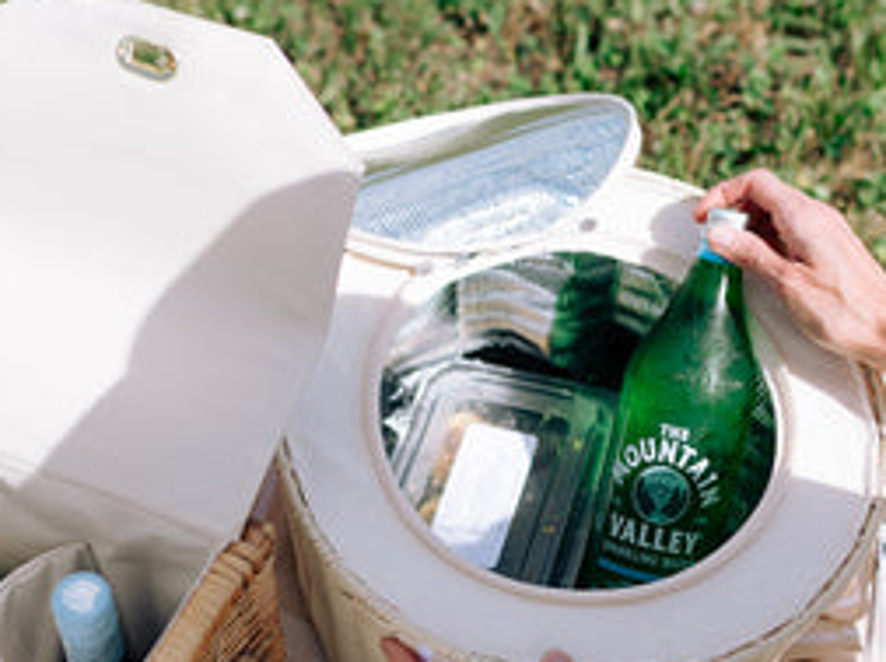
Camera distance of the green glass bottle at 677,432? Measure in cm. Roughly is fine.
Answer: 113
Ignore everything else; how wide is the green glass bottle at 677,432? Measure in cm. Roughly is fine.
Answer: 8
